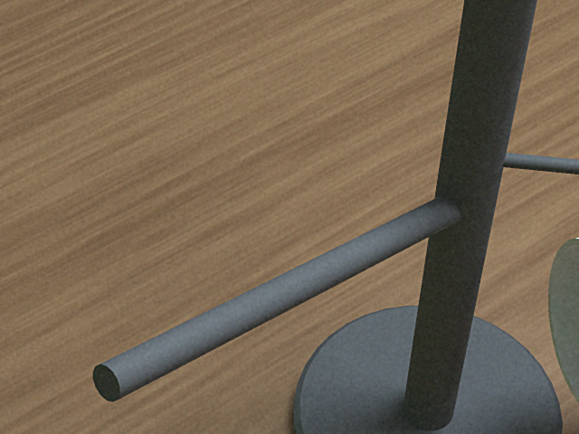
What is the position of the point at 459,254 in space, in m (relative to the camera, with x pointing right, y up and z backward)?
(0.070, -0.016, -0.575)

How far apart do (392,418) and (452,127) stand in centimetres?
20.5

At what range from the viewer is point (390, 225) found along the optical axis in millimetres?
529

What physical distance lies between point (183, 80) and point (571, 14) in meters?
0.259

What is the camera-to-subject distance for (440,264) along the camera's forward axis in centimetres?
58.4

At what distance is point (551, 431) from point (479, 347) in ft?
0.193

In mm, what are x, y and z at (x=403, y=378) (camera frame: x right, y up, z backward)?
(58, -81, -698)

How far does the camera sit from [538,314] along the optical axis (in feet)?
2.442

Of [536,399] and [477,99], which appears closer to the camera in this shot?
[477,99]

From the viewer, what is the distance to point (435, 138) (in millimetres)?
828

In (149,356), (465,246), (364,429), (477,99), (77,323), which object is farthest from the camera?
(77,323)

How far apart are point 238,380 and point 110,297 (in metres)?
0.087

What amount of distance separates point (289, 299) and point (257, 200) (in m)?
0.313

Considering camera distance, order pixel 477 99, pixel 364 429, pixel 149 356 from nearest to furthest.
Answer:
pixel 149 356 → pixel 477 99 → pixel 364 429

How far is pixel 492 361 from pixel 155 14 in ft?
1.110

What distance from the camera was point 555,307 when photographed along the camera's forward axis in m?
0.615

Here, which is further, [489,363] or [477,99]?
[489,363]

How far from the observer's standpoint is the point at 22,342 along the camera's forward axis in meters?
0.725

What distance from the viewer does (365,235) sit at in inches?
20.49

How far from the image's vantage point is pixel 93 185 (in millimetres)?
798

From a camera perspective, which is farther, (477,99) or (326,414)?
(326,414)

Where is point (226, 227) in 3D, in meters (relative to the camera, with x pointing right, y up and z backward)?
(-0.035, -0.006, -0.780)

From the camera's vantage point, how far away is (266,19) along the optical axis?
89.5cm
